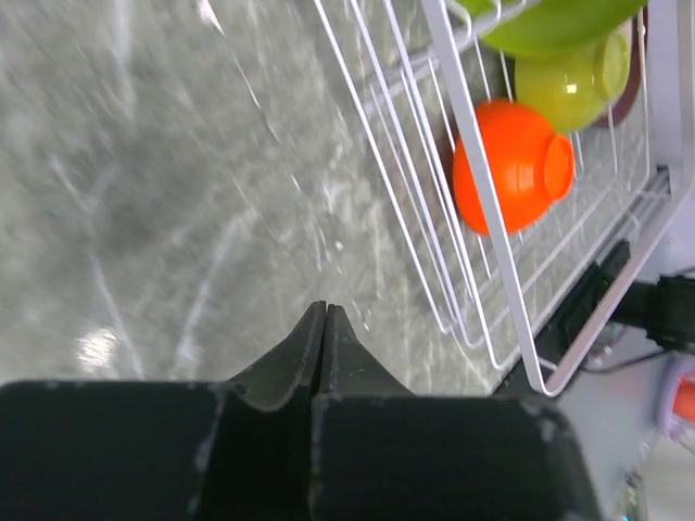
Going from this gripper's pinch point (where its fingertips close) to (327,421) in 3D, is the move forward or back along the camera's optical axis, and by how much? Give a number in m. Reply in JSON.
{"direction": "back", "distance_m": 0.117}

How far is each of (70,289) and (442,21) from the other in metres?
0.210

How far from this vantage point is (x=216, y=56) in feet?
0.764

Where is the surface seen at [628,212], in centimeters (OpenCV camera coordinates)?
(41.6, -7.5, 62.0)

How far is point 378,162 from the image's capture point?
0.957 ft

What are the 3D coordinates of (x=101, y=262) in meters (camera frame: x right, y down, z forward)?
(-0.123, -0.001, 0.213)

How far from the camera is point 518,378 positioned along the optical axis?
1.595ft

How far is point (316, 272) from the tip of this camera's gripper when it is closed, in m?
0.146

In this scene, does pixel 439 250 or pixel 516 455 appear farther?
pixel 439 250

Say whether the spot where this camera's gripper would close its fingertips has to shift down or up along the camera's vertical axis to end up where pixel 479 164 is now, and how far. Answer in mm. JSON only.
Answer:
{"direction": "up", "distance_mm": 66}

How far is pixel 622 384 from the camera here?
713mm

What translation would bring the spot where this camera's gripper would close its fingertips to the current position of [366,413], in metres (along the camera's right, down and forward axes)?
(0.007, -0.006, -0.117)

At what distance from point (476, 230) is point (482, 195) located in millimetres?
136

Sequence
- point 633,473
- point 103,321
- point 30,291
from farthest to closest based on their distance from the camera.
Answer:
point 633,473 → point 103,321 → point 30,291

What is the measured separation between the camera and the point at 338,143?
0.290 metres

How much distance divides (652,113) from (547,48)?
465 mm

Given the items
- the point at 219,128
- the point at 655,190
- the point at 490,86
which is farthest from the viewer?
the point at 655,190

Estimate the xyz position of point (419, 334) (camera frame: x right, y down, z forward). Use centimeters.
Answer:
(6.4, 6.3, 37.1)

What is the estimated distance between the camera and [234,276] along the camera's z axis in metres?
0.258

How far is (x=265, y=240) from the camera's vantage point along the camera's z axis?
0.877 feet

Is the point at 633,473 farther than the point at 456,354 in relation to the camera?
Yes

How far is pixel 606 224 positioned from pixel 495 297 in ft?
0.880

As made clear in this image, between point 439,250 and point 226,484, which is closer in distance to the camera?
point 226,484

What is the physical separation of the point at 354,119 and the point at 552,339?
0.384 m

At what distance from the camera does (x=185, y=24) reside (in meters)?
0.220

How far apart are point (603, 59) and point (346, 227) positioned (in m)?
0.241

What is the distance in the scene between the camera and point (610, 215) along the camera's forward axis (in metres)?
0.588
